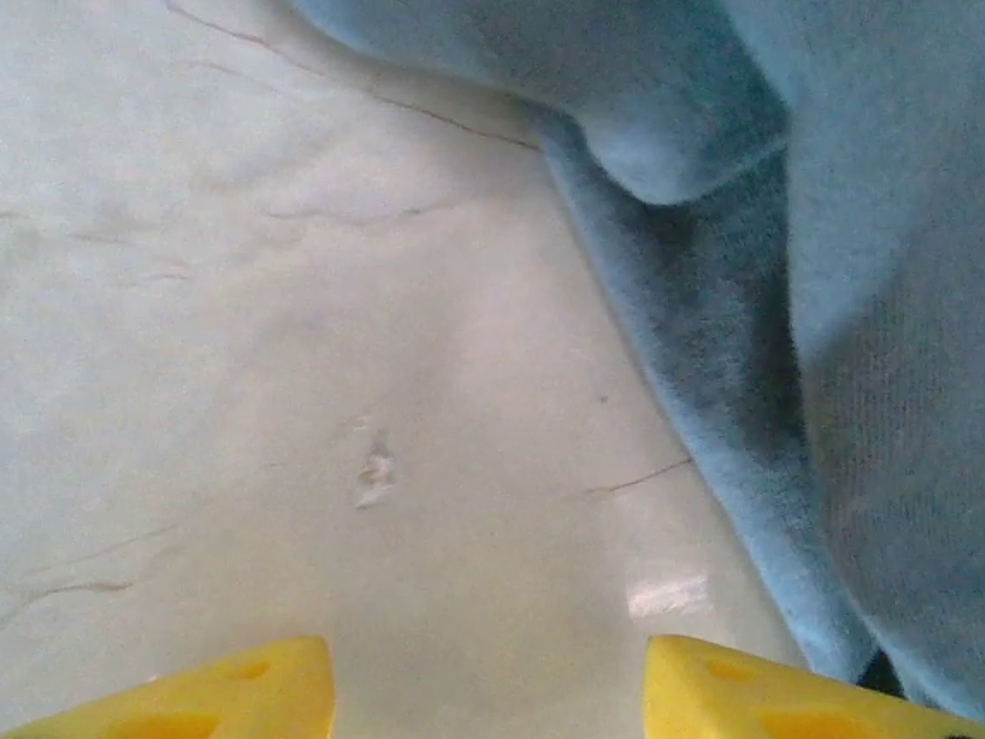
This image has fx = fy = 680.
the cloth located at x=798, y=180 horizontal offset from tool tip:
4 cm right
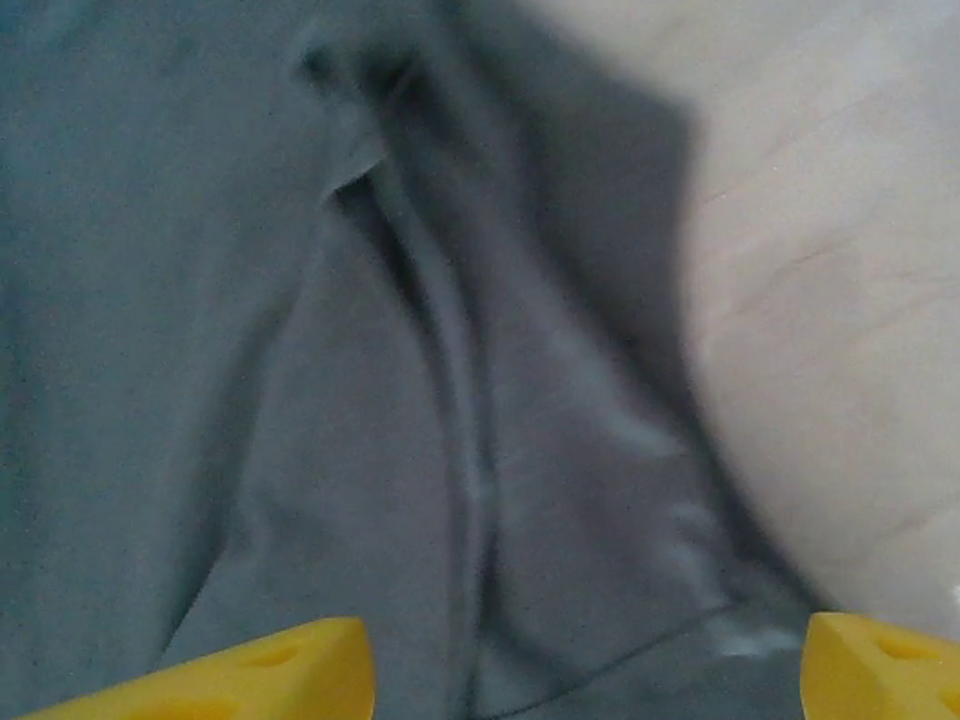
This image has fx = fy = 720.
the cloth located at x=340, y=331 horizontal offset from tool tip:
7 cm left
